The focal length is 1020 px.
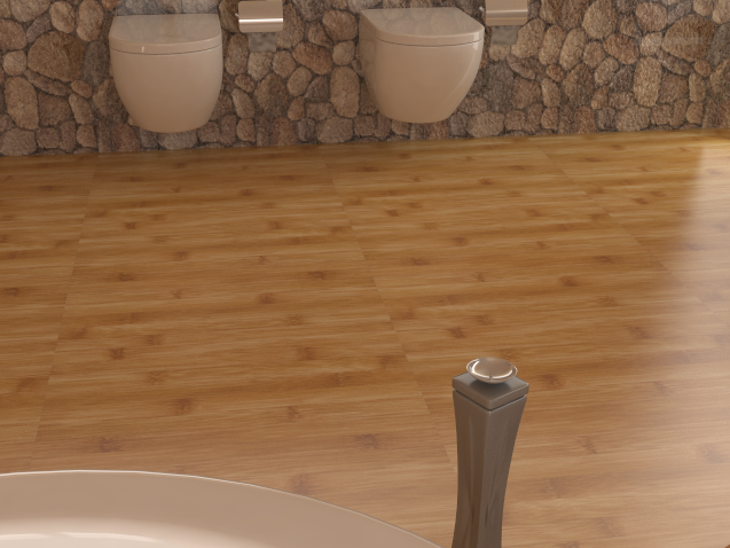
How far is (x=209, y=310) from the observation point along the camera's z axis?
2.63 metres

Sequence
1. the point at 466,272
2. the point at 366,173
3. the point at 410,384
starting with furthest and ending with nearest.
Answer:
the point at 366,173 > the point at 466,272 > the point at 410,384

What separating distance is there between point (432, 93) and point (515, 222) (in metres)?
0.56

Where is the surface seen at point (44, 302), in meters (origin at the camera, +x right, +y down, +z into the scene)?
(-0.85, 0.07, 2.65)

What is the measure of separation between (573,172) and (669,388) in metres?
1.50

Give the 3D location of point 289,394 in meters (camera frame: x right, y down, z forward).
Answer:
(-0.17, 0.27, 2.25)

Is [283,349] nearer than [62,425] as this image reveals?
No

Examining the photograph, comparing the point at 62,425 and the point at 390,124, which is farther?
the point at 390,124

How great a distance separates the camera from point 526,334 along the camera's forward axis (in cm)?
254

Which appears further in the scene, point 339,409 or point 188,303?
point 188,303

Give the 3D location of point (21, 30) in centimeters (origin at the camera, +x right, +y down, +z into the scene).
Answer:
(-122, -86, 356)

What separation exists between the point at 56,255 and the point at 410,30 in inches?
53.8

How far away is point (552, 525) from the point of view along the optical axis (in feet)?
6.09

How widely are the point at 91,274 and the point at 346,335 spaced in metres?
0.80

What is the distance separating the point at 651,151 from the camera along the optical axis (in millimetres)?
3914

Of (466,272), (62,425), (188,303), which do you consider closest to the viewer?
(62,425)

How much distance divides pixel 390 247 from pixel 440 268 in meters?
0.21

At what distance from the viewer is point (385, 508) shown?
1.89 metres

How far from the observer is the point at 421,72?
338 cm

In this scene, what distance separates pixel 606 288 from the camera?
2793 millimetres

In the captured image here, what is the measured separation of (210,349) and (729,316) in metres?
1.32

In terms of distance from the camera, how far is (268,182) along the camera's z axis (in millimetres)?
3534

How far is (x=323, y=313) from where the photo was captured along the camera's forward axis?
2.62 m
